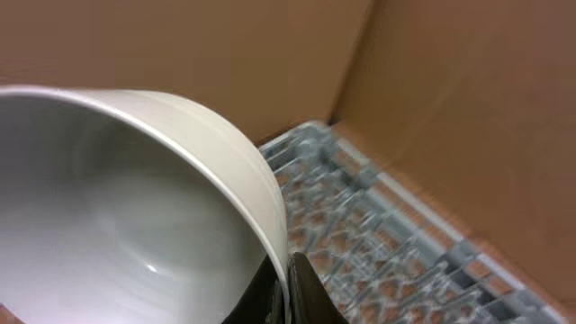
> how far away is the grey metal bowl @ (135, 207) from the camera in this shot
134 mm
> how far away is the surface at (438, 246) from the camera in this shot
461 mm
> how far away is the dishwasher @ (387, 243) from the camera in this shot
490 mm
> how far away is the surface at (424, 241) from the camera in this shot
474 mm
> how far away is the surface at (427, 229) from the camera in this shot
466 mm
